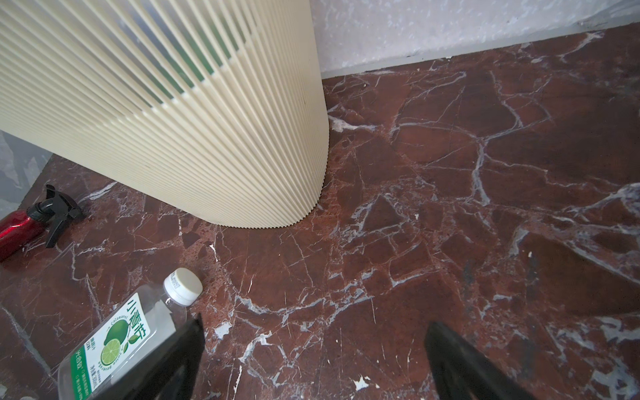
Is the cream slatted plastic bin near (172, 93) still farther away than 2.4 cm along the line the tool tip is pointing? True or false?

True

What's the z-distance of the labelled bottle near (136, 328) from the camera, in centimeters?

24.0

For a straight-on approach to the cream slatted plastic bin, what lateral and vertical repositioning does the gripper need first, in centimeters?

6.4 to the left, 8.2 up

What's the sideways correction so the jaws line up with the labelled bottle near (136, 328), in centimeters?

18.4 to the left

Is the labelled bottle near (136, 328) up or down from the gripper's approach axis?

down

